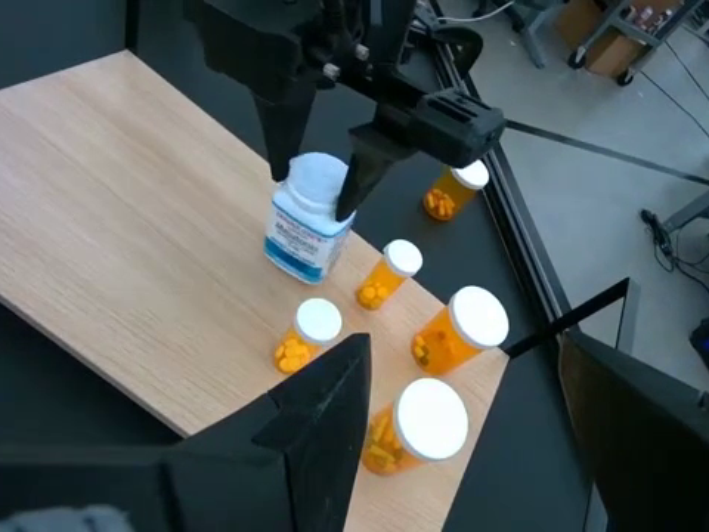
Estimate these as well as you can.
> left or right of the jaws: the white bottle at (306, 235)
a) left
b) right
a)
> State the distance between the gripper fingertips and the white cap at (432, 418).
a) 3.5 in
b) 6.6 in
b)
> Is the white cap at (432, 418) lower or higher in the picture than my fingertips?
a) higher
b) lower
b)
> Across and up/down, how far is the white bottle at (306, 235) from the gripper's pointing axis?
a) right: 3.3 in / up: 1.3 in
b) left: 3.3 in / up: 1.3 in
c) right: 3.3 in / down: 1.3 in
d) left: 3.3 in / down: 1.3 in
d)
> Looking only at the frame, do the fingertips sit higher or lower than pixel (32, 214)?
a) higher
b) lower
b)
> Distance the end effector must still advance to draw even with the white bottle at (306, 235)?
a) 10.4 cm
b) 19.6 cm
b)
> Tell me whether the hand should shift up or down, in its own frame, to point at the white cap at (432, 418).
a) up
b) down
b)
